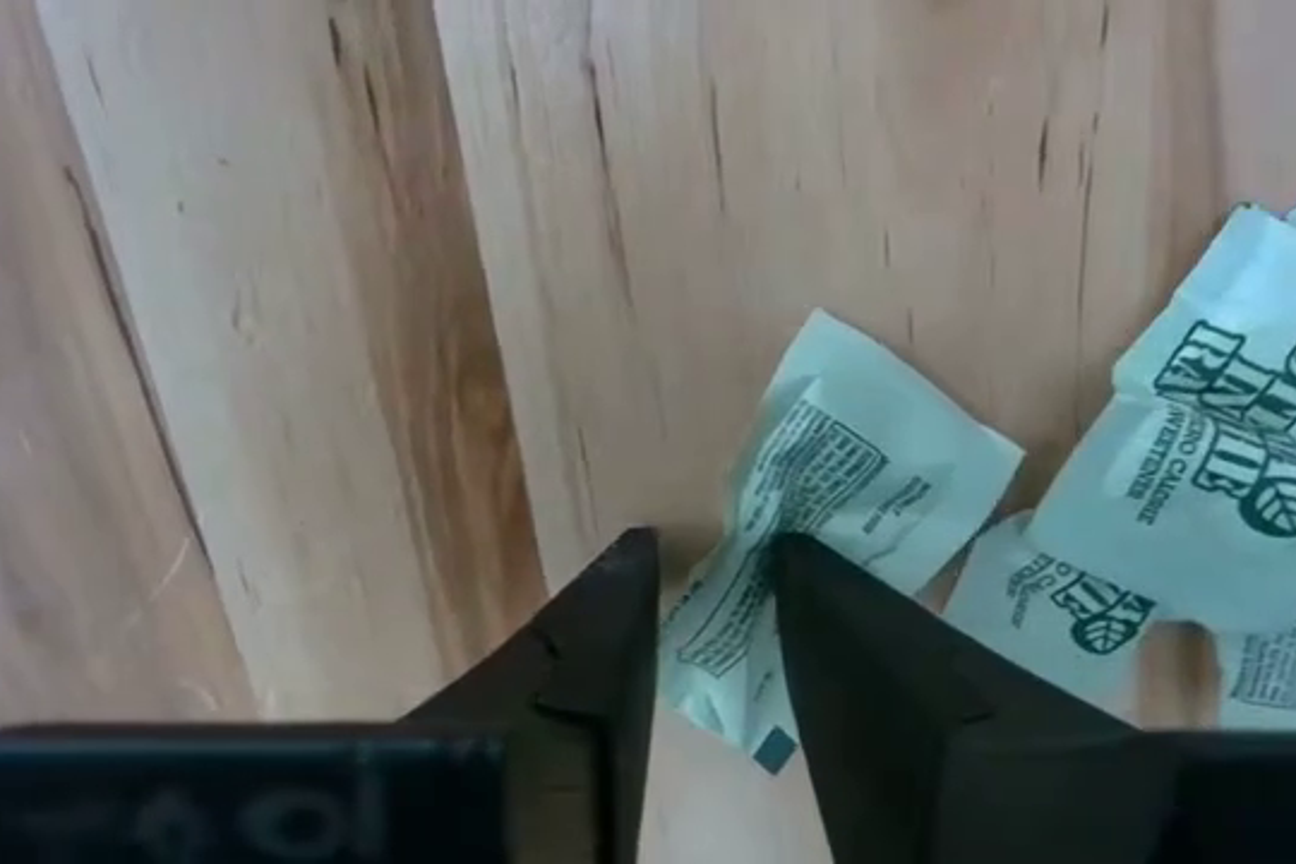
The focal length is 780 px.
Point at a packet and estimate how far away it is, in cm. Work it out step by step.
Position in the image: (872, 469)
Edges: (694, 723), (923, 379)
Size in the image = √((923 − 694)² + (723 − 379)²) = 413 px
Real size ≈ 5.7 cm
Depth = focal length × real size ÷ size in the image = 780 × 5.7 ÷ 413 = 10.8 cm
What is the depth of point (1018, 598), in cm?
11.0
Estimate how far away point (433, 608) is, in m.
0.112
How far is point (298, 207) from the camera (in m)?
0.094
